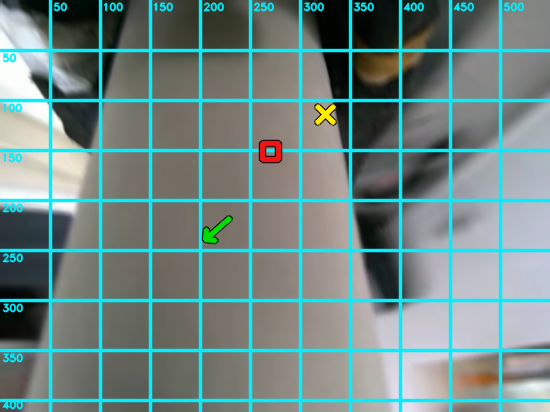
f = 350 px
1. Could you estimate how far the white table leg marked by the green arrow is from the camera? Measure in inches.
Roughly 2.0 in.
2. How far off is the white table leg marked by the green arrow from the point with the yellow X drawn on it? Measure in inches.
Roughly 1.2 in.
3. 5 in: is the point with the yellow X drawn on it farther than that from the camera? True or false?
False.
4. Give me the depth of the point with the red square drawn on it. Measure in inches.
Roughly 2.2 in.
